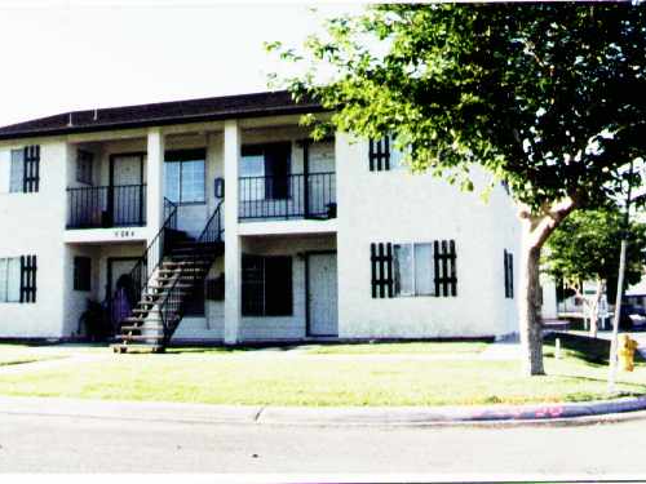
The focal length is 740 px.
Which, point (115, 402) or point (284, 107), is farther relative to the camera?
point (284, 107)

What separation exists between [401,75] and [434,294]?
835cm

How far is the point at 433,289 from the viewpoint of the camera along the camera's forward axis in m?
17.3

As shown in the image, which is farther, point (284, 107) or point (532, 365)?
point (284, 107)

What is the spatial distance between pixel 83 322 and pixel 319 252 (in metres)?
6.89

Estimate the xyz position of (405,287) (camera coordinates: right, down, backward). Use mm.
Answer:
(1921, 1060, -17467)

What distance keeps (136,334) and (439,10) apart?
1046 cm

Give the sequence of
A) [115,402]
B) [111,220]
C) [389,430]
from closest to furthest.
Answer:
[389,430], [115,402], [111,220]

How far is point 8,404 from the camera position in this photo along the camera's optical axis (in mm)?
9391

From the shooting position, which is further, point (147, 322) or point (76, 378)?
point (147, 322)

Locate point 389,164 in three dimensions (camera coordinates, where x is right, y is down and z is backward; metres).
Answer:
(1.58, -1.85, -17.72)

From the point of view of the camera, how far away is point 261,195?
19.8m

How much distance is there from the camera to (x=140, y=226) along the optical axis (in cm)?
1982

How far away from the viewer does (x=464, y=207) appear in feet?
56.7

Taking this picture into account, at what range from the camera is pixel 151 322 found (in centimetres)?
1691

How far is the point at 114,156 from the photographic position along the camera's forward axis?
69.8ft

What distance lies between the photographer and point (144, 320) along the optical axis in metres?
16.4

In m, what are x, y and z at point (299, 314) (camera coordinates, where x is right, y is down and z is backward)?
(-0.62, 1.88, -19.32)

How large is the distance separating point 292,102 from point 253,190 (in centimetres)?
264

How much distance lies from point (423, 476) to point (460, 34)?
5771 mm

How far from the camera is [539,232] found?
10.5 metres

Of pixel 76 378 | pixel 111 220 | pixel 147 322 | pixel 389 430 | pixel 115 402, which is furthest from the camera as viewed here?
pixel 111 220

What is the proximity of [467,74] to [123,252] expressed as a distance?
549 inches
